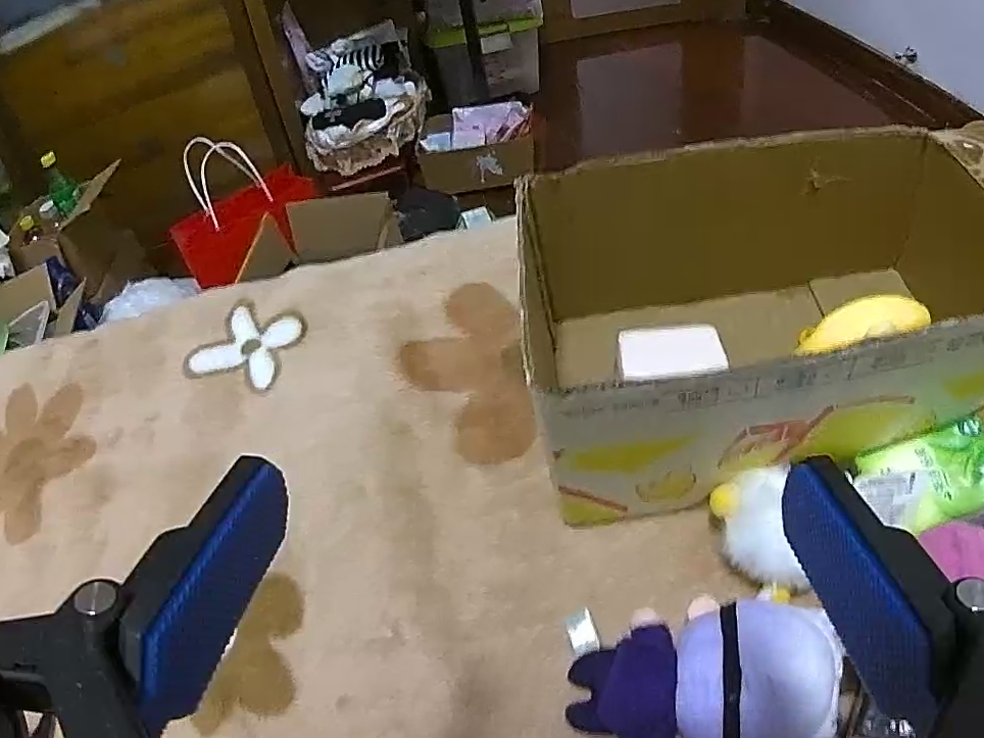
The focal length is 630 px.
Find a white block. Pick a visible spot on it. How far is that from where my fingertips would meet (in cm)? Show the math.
Where the fingertips would meet: pixel (534, 450), depth ≈ 13.1 cm
White block: pixel (673, 352), depth ≈ 29.3 cm
Ahead = object depth - fingertip depth = 29.3 - 13.1 = 16.2 cm
Right of the fingertips ≈ 6.5 cm
Down from the fingertips ≈ -0.3 cm
Straight-line distance = sqrt(ahead^2 + right^2 + down^2) = sqrt(16.2^2 + 6.5^2 + (-0.3)^2) = 17.5 cm
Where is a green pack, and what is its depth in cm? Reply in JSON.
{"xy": [938, 468], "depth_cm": 23.9}
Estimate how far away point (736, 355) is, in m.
0.351
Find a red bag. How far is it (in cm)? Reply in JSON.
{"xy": [234, 233], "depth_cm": 82.4}
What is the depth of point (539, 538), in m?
0.287
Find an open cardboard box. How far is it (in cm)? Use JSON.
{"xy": [790, 396], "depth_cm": 22.8}
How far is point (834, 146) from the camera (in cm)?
31.6
